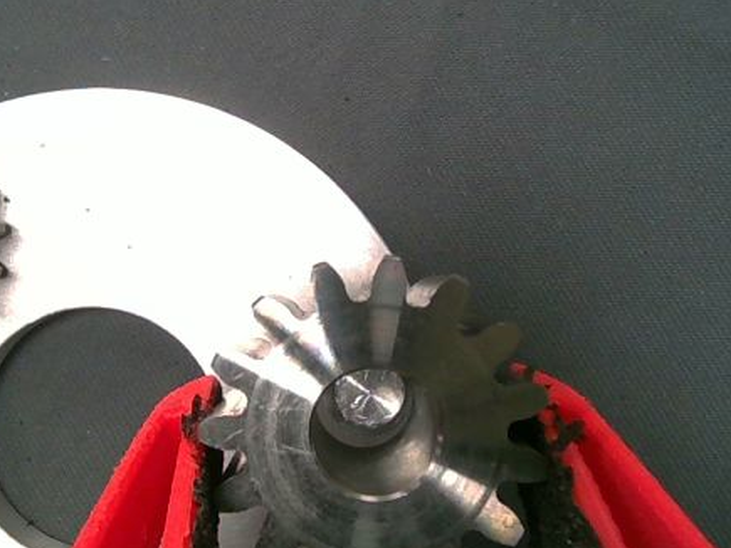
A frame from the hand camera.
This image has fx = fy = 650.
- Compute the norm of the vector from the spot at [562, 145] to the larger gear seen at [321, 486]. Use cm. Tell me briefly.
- From the spot at [562, 145] to the larger gear seen at [321, 486] it is 9.4cm.
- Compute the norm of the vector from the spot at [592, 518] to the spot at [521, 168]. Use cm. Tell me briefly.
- From the spot at [592, 518] to the spot at [521, 168] it is 8.2cm.
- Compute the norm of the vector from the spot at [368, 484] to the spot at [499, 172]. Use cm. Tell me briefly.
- From the spot at [368, 484] to the spot at [499, 172] it is 8.1cm.
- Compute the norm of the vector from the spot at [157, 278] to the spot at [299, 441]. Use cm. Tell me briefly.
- From the spot at [157, 278] to the spot at [299, 441] it is 6.2cm.
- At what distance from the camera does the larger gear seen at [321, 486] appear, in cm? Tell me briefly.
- From the lens, the larger gear seen at [321, 486] is about 7.6cm away.
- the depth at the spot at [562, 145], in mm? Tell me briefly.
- Measured from the camera, the spot at [562, 145] is 139mm away.
